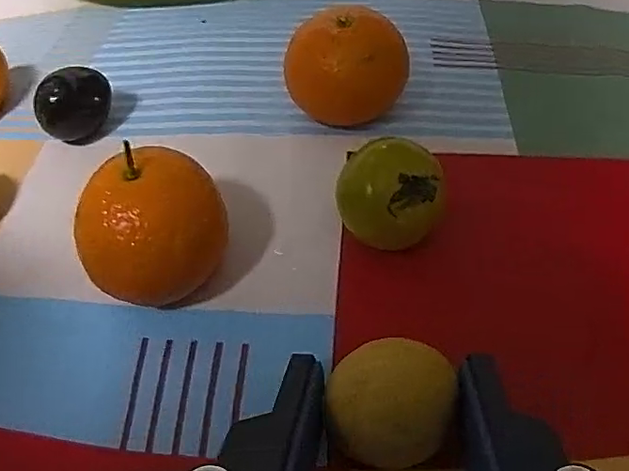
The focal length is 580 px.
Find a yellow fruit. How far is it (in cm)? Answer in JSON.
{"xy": [391, 401], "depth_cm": 10.6}
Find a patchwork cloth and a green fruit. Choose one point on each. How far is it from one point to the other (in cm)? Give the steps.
Patchwork cloth: at (617, 284), depth ≈ 15.4 cm
Green fruit: at (391, 192), depth ≈ 14.4 cm
Offset in the image plane ≈ 6.9 cm
Depth offset = 15.4 − 14.4 = 1.0 cm
Total distance = √(offset in the image plane² + depth offset²) = √(6.9² + 1.0²) = 7.0 cm
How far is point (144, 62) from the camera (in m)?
0.218
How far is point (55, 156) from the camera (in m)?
0.181
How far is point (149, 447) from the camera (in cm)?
11.8
